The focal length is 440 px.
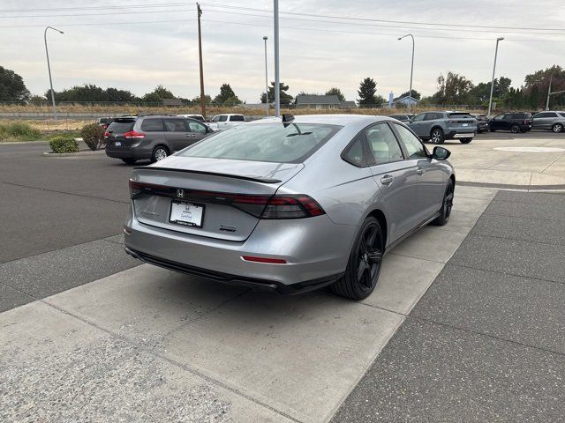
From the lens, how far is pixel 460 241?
18.1ft

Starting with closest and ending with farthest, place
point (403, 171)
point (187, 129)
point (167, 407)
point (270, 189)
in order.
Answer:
point (167, 407)
point (270, 189)
point (403, 171)
point (187, 129)

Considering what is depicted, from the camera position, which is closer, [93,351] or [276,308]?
[93,351]

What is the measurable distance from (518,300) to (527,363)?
1.08m

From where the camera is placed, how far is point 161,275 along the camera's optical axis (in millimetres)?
4320

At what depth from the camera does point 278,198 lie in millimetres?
2889

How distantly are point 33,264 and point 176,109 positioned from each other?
60829mm

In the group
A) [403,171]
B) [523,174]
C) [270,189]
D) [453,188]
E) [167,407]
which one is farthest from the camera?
[523,174]

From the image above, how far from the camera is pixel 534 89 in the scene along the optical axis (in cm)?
7256

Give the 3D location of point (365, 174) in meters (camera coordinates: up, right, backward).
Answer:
(0.31, 0.69, -3.66)

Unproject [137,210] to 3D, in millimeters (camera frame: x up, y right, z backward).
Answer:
(11, -1206, -3617)

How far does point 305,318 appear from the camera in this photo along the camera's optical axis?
11.3 feet

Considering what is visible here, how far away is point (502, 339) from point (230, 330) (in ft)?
6.48

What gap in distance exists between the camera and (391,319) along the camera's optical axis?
135 inches

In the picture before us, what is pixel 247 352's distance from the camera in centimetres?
296

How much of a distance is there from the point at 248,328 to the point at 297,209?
1034 millimetres

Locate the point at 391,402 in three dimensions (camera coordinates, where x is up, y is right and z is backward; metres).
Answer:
(-1.08, 0.62, -2.46)

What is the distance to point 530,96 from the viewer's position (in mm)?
74125

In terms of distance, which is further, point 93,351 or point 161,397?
point 93,351

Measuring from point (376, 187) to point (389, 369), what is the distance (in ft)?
5.15

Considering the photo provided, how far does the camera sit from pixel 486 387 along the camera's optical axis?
8.48ft

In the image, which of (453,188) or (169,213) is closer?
(169,213)

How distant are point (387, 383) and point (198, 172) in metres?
1.91
